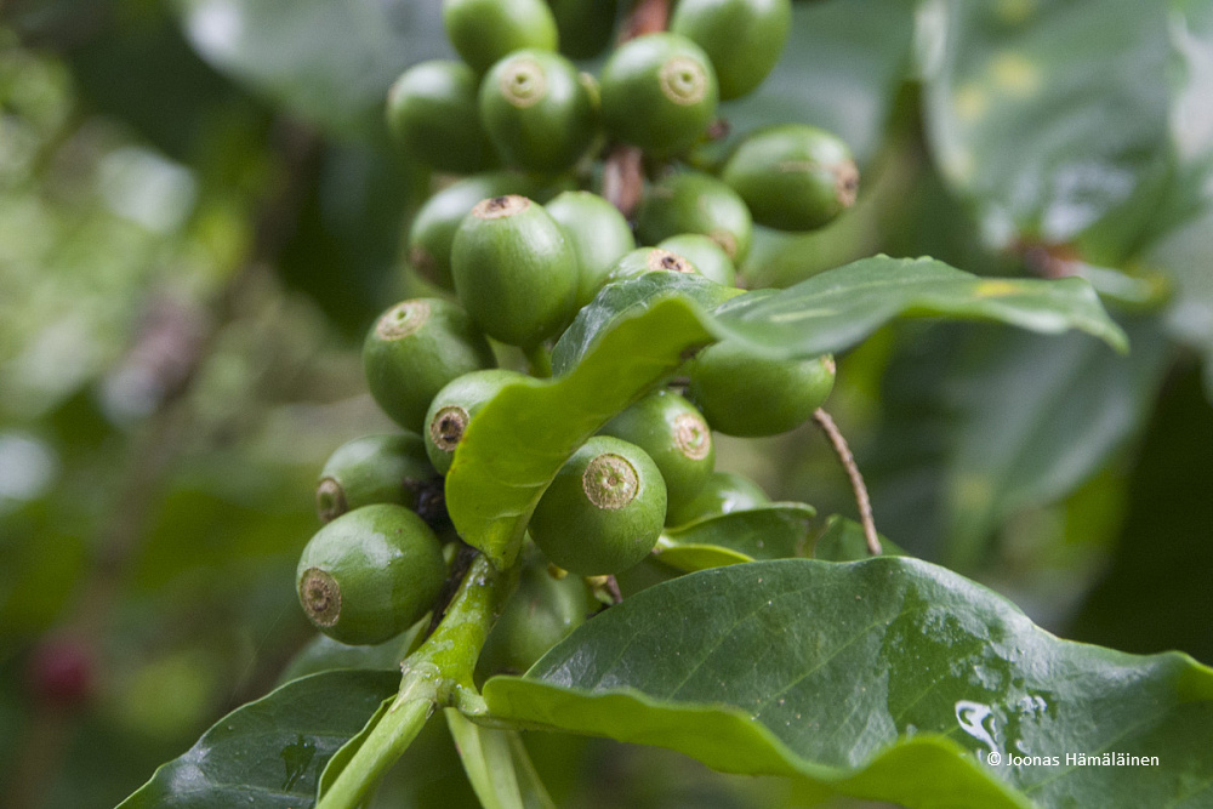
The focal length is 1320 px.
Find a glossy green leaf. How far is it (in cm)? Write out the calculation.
Location: (684, 324)
Opposite edges: (456, 450), (1082, 280)
Span in the image = sqrt((1082 - 456)**2 + (450 - 280)**2) = 649 px
True span ~ 5.3 cm
Depth = focal length * true span / span in the image = 1320 * 5.3 / 649 = 10.8 cm
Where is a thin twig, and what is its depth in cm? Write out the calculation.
Location: (853, 477)
Opposite edges: (820, 408), (880, 553)
Span in the image = sqrt((880 - 820)**2 + (553 - 408)**2) = 157 px
True span ~ 1.7 cm
Depth = focal length * true span / span in the image = 1320 * 1.7 / 157 = 14.3 cm
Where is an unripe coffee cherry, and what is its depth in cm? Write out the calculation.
Location: (370, 574)
Opposite edges: (306, 613), (433, 535)
Span in the image = sqrt((433 - 306)**2 + (613 - 535)**2) = 149 px
True span ~ 1.4 cm
Depth = focal length * true span / span in the image = 1320 * 1.4 / 149 = 12.4 cm
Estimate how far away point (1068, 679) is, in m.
0.12
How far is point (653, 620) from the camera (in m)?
0.13
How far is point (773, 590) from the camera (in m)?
0.13
